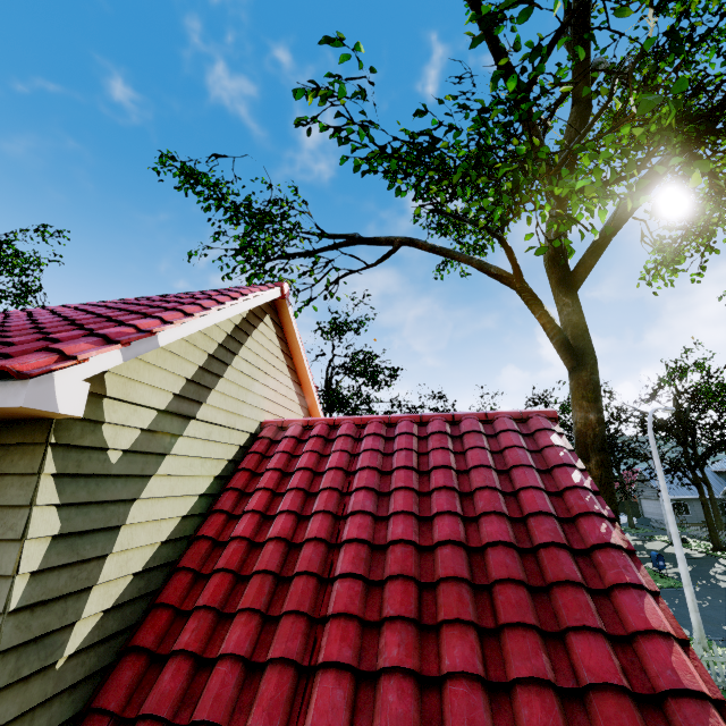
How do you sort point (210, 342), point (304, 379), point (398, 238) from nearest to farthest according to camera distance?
1. point (210, 342)
2. point (304, 379)
3. point (398, 238)

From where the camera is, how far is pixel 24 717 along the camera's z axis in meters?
2.79

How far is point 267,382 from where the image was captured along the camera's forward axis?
739 centimetres

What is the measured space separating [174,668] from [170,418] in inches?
101

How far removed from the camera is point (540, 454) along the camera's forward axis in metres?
5.39

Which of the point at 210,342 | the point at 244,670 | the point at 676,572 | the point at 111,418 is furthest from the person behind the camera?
the point at 676,572

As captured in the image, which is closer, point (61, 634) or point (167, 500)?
point (61, 634)

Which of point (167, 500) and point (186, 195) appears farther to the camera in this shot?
point (186, 195)

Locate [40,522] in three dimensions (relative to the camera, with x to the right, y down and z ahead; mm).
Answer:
(-2659, 1313, 2990)

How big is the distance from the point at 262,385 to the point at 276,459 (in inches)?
71.5

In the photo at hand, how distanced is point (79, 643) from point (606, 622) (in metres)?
4.77

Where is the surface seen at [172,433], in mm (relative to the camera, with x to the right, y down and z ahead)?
(-2415, 901, 4613)

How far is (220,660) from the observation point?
11.2ft

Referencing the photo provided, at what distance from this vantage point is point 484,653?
3230mm

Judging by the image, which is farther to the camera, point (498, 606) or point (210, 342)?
point (210, 342)

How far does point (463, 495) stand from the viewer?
4895mm

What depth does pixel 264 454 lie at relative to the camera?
6215mm

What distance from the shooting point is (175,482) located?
4590mm

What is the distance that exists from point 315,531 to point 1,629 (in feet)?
9.14

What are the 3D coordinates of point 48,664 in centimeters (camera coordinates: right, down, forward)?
(-258, 247, 297)

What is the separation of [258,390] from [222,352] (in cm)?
135

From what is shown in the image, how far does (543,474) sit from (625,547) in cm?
125

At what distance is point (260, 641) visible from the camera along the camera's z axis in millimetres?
3562
